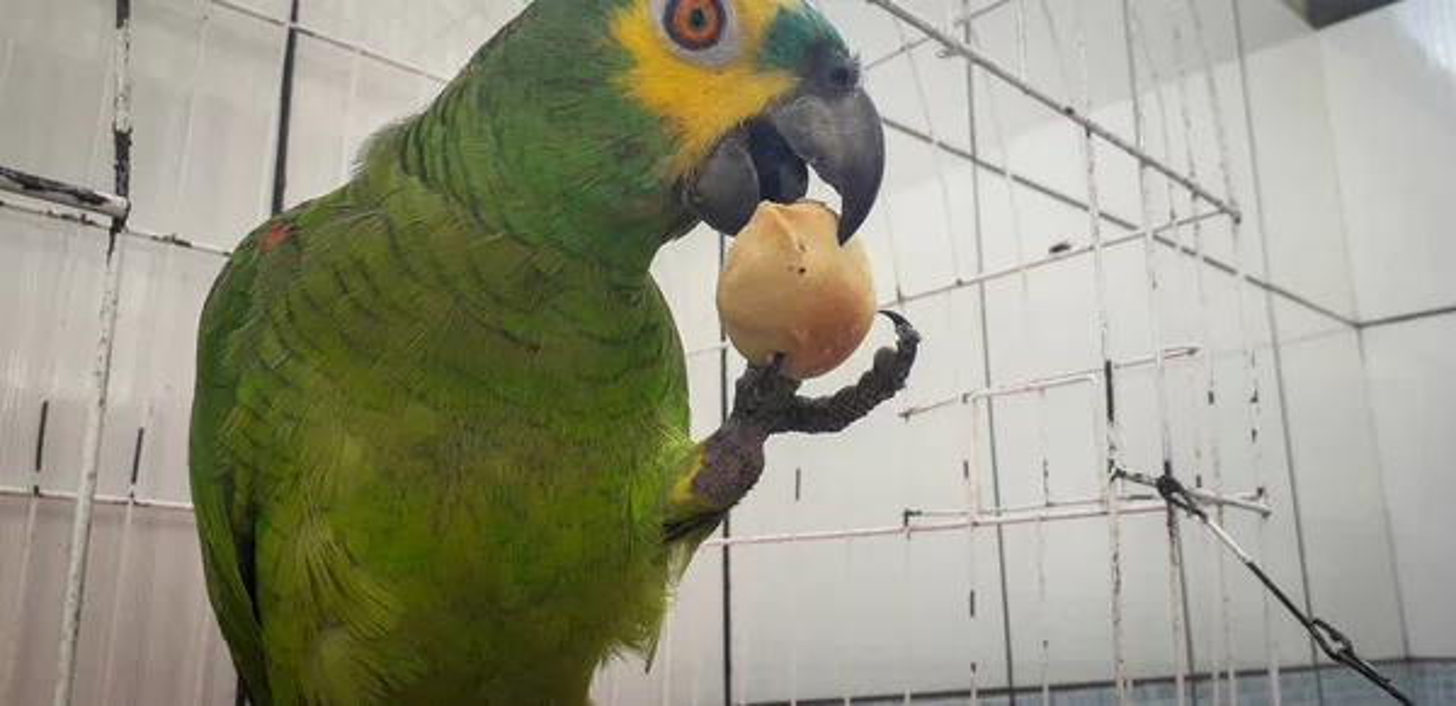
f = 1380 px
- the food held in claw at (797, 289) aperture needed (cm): 4
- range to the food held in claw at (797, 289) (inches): 14
